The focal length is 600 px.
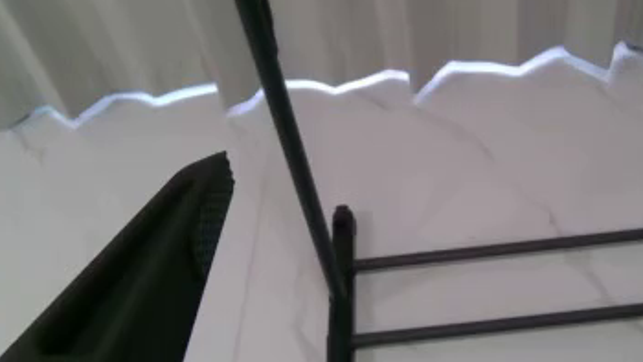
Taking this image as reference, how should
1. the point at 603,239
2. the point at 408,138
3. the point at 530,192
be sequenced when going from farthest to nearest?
the point at 408,138 > the point at 530,192 > the point at 603,239

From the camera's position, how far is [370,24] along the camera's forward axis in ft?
4.279

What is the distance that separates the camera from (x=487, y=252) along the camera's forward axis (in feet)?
3.135

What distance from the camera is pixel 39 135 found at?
146.1 centimetres

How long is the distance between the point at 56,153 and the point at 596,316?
116.2 cm

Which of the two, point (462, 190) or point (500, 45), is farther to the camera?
point (500, 45)

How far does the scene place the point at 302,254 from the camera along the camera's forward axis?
3.447ft

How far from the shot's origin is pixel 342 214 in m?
1.059

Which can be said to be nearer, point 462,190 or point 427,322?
point 427,322

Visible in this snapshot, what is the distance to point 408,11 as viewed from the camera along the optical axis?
123.1cm

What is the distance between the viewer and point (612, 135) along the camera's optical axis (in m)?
1.109

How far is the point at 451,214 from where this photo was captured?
41.24 inches

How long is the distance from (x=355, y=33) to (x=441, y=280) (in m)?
0.624

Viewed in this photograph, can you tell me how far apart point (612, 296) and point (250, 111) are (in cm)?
86.8

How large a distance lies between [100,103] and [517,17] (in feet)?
3.220

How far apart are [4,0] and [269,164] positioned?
620 mm

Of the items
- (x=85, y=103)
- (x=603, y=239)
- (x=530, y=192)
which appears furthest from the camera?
(x=85, y=103)

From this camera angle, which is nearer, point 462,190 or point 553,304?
point 553,304

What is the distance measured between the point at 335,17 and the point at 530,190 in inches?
22.30

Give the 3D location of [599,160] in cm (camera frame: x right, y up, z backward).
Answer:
(53.1, 3.8, -106.6)

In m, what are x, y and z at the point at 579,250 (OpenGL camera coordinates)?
(0.425, -0.116, -0.923)

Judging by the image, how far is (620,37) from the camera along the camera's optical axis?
1.236 meters

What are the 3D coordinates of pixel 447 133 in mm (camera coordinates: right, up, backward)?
(265, 98, -1210)
